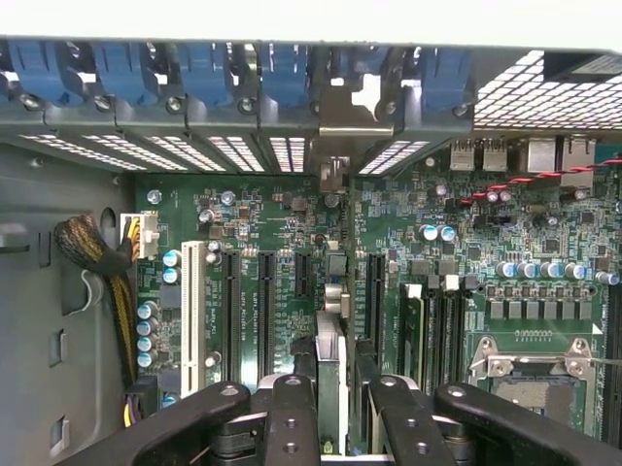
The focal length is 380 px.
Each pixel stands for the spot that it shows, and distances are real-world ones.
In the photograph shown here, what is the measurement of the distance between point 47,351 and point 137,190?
0.096 metres

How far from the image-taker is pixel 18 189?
0.448 feet

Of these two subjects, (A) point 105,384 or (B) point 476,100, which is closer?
(B) point 476,100

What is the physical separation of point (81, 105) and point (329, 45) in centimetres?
7.7

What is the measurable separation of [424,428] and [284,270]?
0.145 metres

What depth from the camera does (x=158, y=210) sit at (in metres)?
0.216

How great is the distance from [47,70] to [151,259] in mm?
134

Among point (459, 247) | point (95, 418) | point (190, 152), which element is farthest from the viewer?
point (459, 247)

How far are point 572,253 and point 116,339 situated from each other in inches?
10.45

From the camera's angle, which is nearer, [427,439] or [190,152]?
[427,439]

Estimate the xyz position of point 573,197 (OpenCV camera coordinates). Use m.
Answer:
(0.149, -0.023, 0.213)

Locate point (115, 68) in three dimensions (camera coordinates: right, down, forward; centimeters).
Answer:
(-4.8, -4.2, 9.4)

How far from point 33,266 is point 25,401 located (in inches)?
2.00

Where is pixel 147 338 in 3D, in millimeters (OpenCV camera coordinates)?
(-91, 56, 212)

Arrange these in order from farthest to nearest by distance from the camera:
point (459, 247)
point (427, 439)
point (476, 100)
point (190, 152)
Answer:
point (459, 247) > point (190, 152) > point (476, 100) > point (427, 439)

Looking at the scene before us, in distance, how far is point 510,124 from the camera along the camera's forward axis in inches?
6.99

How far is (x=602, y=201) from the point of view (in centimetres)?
22.2

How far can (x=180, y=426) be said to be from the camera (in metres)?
0.084

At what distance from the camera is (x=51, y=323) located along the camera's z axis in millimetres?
157

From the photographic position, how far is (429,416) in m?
0.087

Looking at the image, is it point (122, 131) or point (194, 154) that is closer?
point (122, 131)

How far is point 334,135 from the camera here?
115mm

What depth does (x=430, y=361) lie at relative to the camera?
221mm
